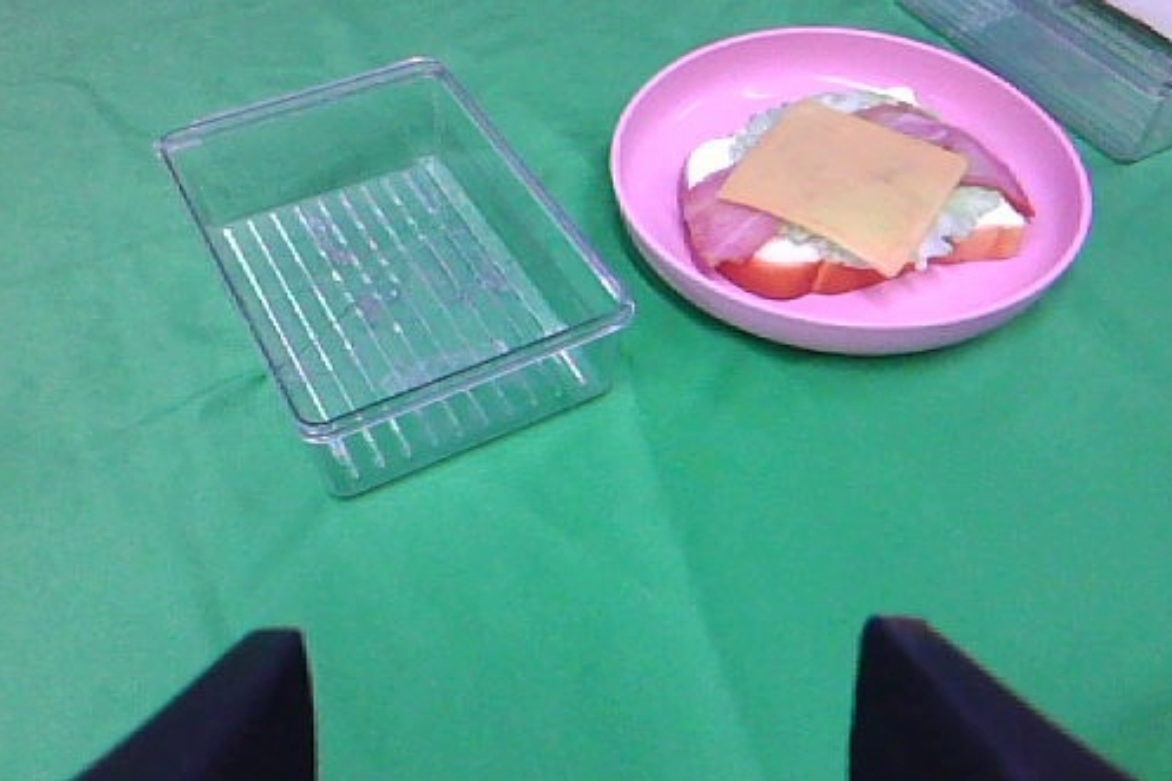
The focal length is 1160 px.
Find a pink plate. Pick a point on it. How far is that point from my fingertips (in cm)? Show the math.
Where the fingertips would meet: at (577, 705), depth ≈ 12.1 cm
Pink plate: at (706, 95), depth ≈ 57.9 cm
Ahead = object depth - fingertip depth = 57.9 - 12.1 = 45.8 cm
Right of the fingertips ≈ 6.4 cm
Down from the fingertips ≈ -18.3 cm
Distance = sqrt(ahead^2 + right^2 + down^2) = sqrt(45.8^2 + 6.4^2 + (-18.3)^2) = 49.7 cm
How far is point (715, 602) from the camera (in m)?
0.411
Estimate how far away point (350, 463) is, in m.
0.442
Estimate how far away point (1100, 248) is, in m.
0.534
